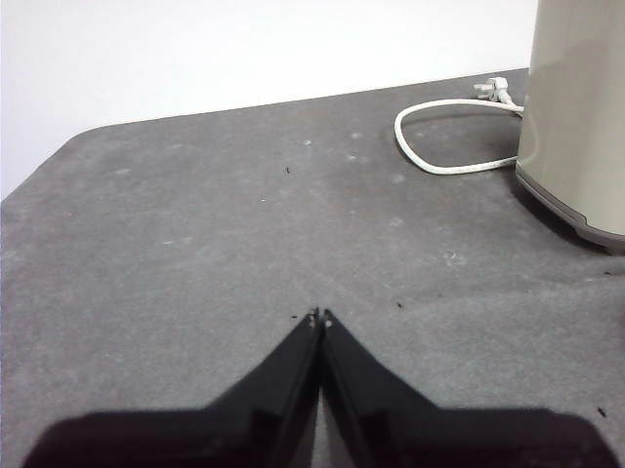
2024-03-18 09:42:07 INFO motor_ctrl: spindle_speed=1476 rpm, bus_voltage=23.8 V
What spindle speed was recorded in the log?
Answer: 1476 rpm
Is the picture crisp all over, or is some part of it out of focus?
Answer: The dark gripper up close is blurry
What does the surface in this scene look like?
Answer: A dark grey, lightly marked flat surface
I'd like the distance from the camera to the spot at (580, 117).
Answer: 30.0cm
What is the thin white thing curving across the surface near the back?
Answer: A power cord with a plug
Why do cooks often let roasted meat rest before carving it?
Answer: Resting lets the juices settle so less liquid runs out when the meat is cut.
